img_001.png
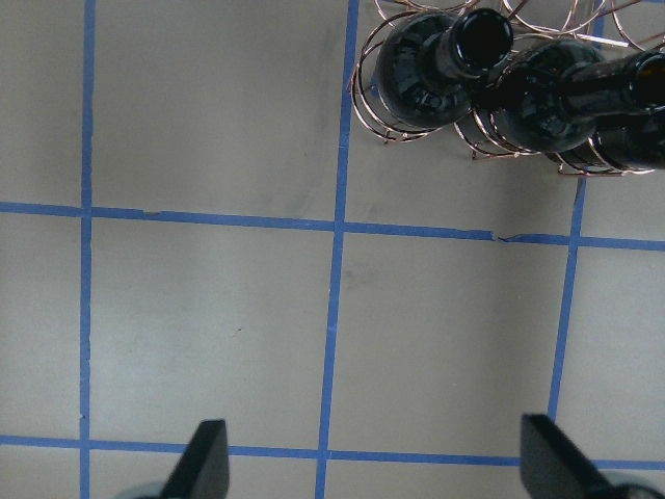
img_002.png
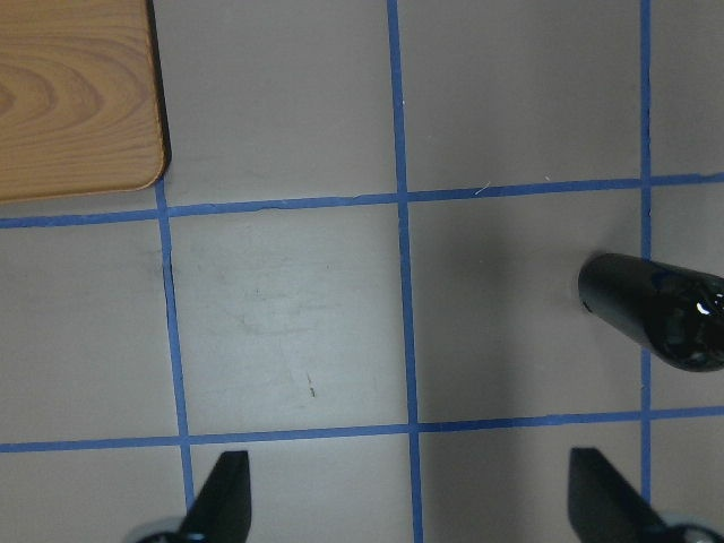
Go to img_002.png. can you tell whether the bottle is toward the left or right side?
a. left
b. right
b
